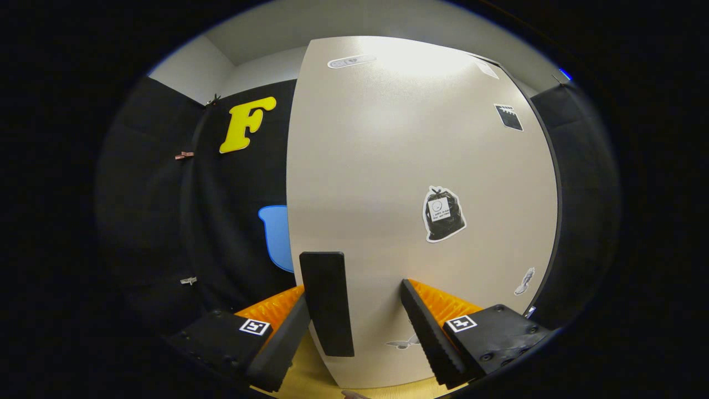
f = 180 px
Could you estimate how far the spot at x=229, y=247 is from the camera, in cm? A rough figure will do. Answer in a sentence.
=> The spot at x=229, y=247 is at a depth of 56 cm.
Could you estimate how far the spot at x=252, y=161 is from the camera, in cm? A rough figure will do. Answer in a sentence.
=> The spot at x=252, y=161 is at a depth of 59 cm.
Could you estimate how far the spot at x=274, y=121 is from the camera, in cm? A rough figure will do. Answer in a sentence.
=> The spot at x=274, y=121 is at a depth of 60 cm.
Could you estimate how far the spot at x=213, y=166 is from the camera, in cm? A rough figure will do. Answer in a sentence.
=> The spot at x=213, y=166 is at a depth of 57 cm.
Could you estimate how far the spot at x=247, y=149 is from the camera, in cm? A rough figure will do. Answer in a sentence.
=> The spot at x=247, y=149 is at a depth of 58 cm.
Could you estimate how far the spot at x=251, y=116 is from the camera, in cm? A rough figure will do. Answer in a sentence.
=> The spot at x=251, y=116 is at a depth of 59 cm.
